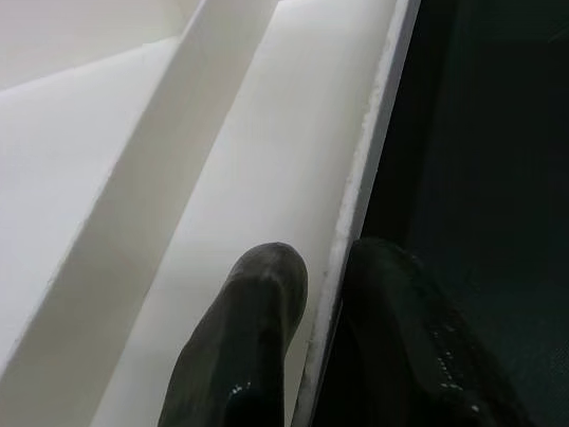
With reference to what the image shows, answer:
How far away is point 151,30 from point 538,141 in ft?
0.644

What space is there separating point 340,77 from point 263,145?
4.4cm

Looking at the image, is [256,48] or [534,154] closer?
[534,154]

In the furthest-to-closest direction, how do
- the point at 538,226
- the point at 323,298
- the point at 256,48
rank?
the point at 256,48, the point at 538,226, the point at 323,298

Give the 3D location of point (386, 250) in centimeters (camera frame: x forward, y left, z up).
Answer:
(8.3, -2.0, -0.7)

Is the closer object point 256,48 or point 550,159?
point 550,159

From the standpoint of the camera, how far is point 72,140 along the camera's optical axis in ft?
0.742

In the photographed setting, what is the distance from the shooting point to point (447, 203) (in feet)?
0.416

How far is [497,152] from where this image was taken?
0.434 ft

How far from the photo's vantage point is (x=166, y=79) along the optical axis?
154mm

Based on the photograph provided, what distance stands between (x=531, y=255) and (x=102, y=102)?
0.705 feet

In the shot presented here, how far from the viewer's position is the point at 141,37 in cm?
23.8

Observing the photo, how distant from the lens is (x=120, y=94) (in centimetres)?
23.0

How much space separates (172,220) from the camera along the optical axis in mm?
166

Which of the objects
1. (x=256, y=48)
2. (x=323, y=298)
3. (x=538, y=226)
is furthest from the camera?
(x=256, y=48)

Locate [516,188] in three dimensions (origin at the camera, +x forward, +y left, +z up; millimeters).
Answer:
(125, -67, 7)

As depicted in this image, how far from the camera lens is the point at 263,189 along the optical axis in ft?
0.544

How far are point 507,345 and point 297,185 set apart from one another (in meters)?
0.087

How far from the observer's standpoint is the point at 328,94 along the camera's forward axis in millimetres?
181

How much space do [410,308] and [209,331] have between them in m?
0.032

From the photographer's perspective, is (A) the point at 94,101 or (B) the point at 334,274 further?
(A) the point at 94,101

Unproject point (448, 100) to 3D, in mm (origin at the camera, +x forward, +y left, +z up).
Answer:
(145, -55, 38)

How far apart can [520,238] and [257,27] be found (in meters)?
0.153
